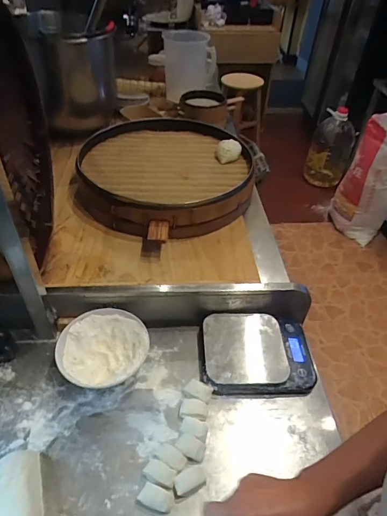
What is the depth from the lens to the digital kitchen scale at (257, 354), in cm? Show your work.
Edge pixels: (198, 355), (311, 355)
Real size across the line of sight ≈ 21.1 cm
Size in the image = 311 − 198 = 113 px
Focal length ≈ 370 px
Distance from the camera = focal length × real size / size in the image = 370 × 21.1 / 113 = 69.1 cm
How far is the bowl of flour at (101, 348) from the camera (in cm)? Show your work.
Edge pixels: (54, 350), (149, 349)
Real size across the line of sight ≈ 16.9 cm
Size in the image = √((149 − 54)² + (350 − 349)²) = 95 px
Distance from the camera = focal length × real size / size in the image = 370 × 16.9 / 95 = 65.8 cm
